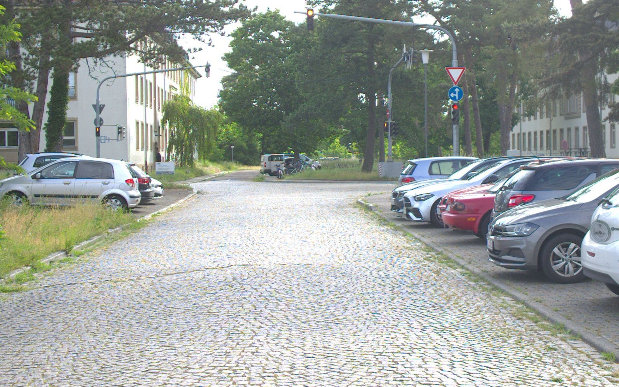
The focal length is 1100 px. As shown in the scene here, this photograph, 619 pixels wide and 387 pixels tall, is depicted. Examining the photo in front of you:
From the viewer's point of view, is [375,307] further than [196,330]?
Yes

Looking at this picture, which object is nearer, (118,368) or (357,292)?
(118,368)

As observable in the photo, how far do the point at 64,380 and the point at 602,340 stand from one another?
4589 mm

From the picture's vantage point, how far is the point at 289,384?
7.29m

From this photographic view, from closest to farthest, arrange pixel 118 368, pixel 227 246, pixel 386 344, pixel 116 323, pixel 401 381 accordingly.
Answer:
pixel 401 381
pixel 118 368
pixel 386 344
pixel 116 323
pixel 227 246

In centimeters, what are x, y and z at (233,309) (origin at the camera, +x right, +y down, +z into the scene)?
(-73, 117, 1091)

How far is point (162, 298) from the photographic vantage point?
1179 centimetres

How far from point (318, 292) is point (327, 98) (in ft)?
201

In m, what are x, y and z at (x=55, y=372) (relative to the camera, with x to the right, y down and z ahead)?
(-1.77, 1.28, 7.77)

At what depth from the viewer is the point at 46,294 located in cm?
1246

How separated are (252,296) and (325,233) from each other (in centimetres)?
975

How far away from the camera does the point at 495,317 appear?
10.8 meters

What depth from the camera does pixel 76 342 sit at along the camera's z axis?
30.2 ft

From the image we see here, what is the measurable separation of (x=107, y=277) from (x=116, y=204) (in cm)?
1141

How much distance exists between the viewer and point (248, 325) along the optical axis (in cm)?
985

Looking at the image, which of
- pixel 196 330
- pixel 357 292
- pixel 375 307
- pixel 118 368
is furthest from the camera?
pixel 357 292

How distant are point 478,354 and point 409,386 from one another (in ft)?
4.50

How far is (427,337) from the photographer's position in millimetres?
9315

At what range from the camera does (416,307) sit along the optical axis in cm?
1116

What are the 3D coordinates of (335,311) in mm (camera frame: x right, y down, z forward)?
(277, 1175, 10763)

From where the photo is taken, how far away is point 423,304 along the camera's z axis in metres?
11.4

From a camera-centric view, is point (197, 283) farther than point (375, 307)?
Yes

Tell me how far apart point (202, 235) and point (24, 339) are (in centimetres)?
1168
